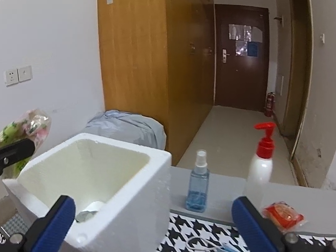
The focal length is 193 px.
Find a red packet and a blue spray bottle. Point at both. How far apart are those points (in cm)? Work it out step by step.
Red packet: pixel (283, 216), depth: about 28.9 cm
Blue spray bottle: pixel (198, 186), depth: about 33.8 cm
Offset in the image plane: about 18.0 cm
Depth offset = 33.8 - 28.9 = 4.9 cm
Total distance = sqrt(offset in the image plane^2 + depth offset^2) = sqrt(18.0^2 + 4.9^2) = 18.7 cm
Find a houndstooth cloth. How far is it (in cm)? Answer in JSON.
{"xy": [203, 230], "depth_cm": 31.8}
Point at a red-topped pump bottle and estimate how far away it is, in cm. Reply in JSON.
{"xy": [263, 161], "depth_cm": 25.5}
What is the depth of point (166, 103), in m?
1.383
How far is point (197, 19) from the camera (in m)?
1.843
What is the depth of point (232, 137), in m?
2.347
